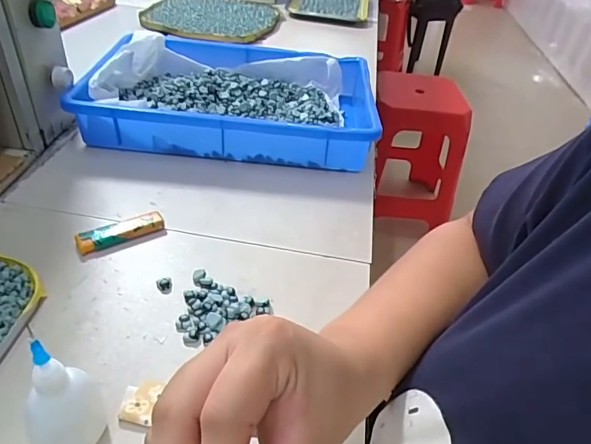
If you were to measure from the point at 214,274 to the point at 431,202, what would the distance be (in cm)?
136.6

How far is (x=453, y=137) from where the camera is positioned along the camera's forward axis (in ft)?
4.97

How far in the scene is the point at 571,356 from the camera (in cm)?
17.9

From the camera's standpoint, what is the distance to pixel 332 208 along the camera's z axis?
500 millimetres

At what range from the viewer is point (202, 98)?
2.030 ft

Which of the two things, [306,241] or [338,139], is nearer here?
[306,241]

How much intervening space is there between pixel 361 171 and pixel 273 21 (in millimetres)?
586

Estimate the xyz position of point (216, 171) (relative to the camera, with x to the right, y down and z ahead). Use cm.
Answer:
(-9.4, -5.9, 53.5)

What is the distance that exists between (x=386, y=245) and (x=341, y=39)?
31.22 inches

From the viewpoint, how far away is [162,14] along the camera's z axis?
95.0 cm

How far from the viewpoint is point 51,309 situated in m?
0.36

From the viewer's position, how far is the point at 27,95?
0.51 meters

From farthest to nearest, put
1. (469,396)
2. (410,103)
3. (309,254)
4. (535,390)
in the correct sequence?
(410,103), (309,254), (469,396), (535,390)

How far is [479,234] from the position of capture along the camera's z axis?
1.061 feet

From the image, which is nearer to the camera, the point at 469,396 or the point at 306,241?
the point at 469,396

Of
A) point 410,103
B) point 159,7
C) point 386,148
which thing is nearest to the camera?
point 159,7

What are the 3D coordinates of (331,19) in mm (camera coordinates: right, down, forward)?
(81, -461, 1034)

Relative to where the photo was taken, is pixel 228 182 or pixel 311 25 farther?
pixel 311 25

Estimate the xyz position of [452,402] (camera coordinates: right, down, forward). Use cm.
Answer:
(7.3, 8.4, 21.0)

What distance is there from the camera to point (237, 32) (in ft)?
2.96

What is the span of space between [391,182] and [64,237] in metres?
1.71

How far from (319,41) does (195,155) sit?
0.63m

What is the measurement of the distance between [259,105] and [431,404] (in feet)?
1.69
